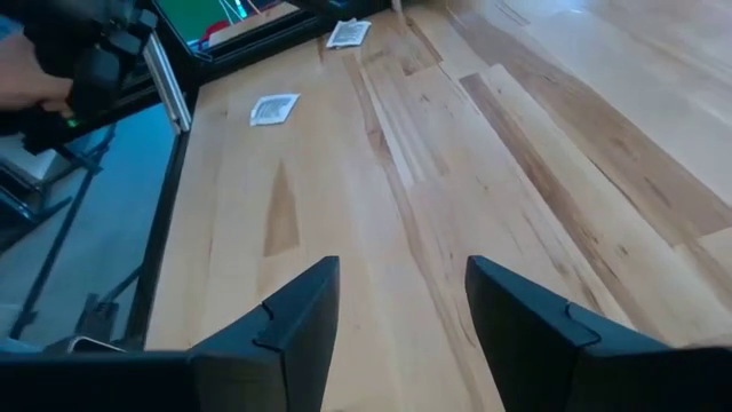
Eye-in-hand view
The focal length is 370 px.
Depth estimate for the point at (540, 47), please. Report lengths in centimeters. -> 36.1
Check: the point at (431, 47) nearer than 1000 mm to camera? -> yes
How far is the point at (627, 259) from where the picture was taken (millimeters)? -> 215
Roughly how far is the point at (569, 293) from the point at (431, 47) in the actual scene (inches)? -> 12.3
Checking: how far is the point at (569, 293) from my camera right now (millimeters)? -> 213
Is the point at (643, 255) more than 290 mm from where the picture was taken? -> no
